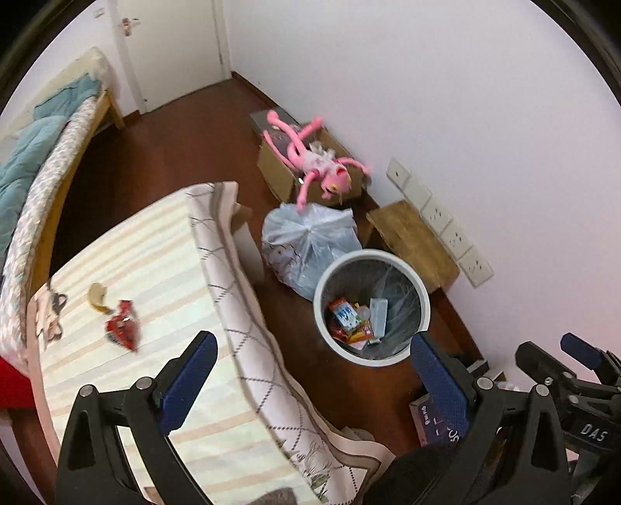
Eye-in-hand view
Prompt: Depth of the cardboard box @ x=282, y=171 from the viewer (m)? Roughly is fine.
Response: 0.78 meters

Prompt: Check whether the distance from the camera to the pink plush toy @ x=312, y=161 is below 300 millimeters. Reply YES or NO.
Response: NO

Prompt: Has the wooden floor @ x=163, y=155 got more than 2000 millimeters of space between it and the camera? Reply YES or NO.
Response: NO

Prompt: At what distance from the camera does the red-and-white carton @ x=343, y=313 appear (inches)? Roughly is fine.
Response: 24 inches

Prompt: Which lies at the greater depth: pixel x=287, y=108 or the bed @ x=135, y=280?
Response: Pixel x=287, y=108

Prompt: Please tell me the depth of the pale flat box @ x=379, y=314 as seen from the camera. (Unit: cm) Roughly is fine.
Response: 62 centimeters

